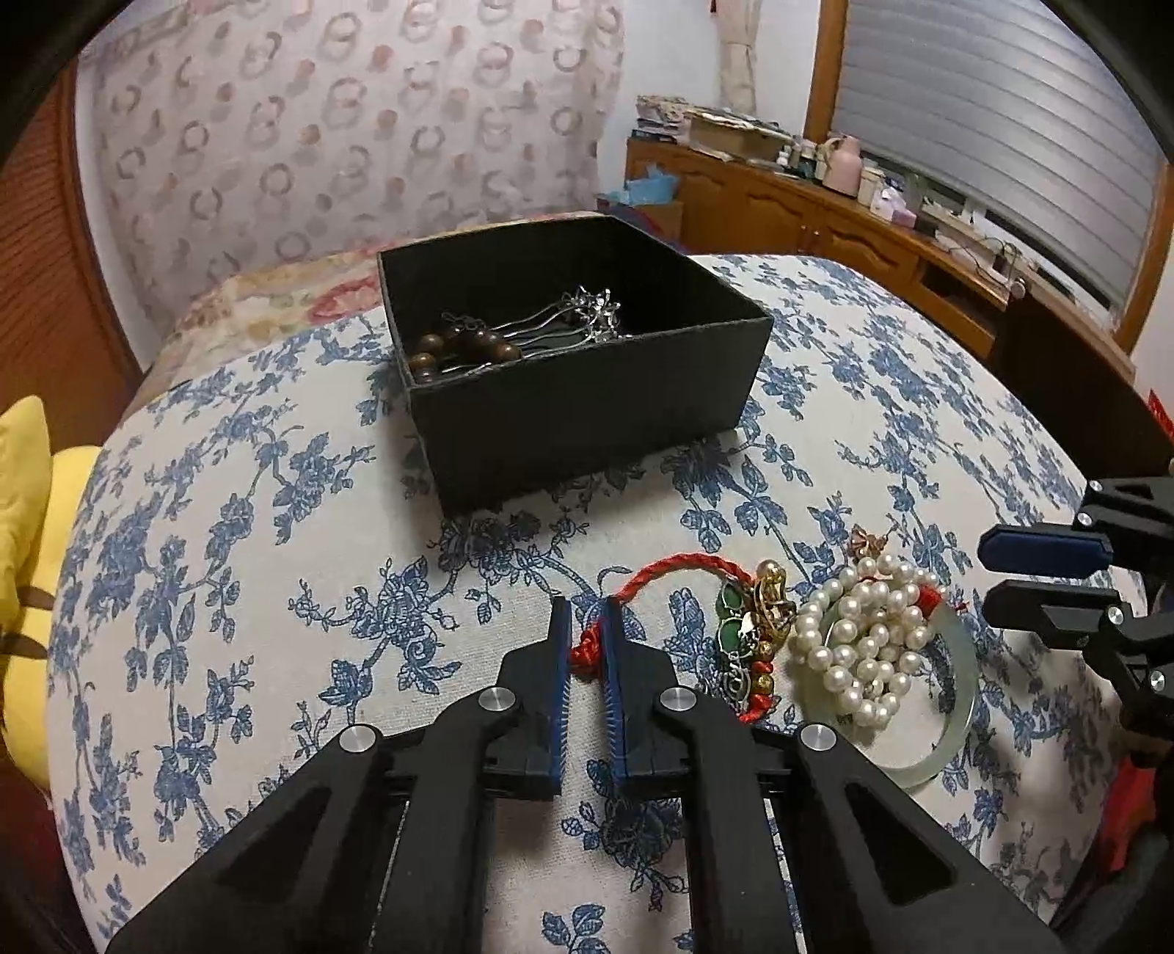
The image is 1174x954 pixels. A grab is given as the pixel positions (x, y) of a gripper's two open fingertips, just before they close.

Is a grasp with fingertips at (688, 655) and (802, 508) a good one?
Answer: No

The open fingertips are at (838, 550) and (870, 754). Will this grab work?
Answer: Yes

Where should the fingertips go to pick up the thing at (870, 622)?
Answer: [[750, 537], [896, 751]]

